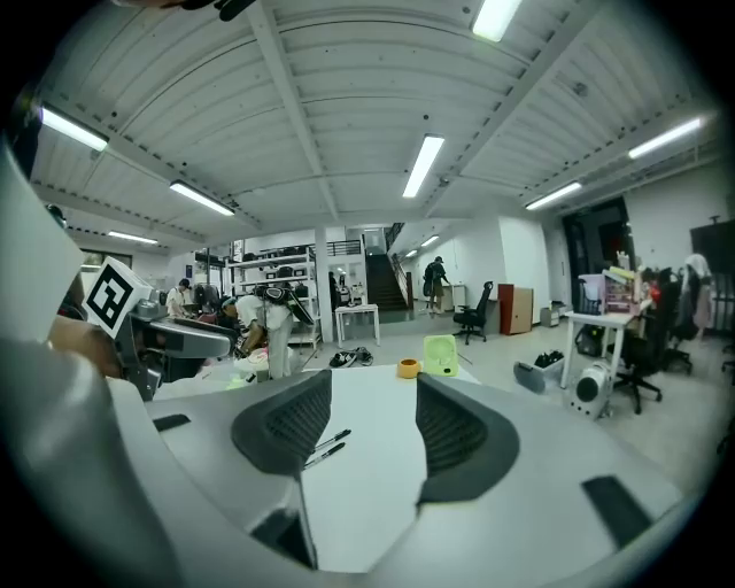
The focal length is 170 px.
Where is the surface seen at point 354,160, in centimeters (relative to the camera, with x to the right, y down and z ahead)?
(-21.5, -176.8, 201.8)

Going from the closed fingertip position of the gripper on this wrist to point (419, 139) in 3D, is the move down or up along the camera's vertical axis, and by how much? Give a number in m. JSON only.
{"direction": "up", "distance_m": 1.869}

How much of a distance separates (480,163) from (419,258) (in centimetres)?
304.6

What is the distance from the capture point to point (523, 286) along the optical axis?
2812 mm

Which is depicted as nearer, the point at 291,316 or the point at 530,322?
the point at 291,316

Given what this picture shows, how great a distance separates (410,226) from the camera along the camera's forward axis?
437.6cm

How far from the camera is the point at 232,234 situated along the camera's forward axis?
360.7cm

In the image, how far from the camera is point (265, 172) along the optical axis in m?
1.969

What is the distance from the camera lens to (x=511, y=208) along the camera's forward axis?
2.838 meters

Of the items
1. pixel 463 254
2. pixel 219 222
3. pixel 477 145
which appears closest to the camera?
pixel 477 145

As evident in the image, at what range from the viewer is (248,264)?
127.32 inches

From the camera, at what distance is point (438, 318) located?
3803 mm

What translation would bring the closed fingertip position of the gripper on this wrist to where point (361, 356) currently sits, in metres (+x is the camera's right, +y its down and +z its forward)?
(-0.129, 0.936, 2.413)

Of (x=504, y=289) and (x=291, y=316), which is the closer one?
(x=291, y=316)

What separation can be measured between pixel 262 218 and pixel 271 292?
9.181ft

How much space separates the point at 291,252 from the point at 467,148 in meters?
3.514

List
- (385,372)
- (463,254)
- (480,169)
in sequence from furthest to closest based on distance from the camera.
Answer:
(463,254) → (480,169) → (385,372)

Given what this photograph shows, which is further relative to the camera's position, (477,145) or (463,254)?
(463,254)

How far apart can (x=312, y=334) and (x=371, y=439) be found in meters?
3.153

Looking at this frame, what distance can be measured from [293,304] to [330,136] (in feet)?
6.367

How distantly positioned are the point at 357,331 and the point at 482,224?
370.5 centimetres

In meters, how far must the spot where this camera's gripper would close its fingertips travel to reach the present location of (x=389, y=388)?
0.566

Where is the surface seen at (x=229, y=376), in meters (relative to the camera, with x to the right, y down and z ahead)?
(-1.736, 1.049, 1.662)

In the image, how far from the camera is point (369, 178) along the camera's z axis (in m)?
2.471

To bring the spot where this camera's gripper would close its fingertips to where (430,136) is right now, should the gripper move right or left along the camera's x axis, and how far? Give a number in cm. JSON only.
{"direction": "right", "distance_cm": 55.1}

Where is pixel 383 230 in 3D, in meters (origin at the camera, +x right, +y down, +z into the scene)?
(0.370, -1.764, 4.874)

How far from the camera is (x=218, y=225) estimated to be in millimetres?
3235
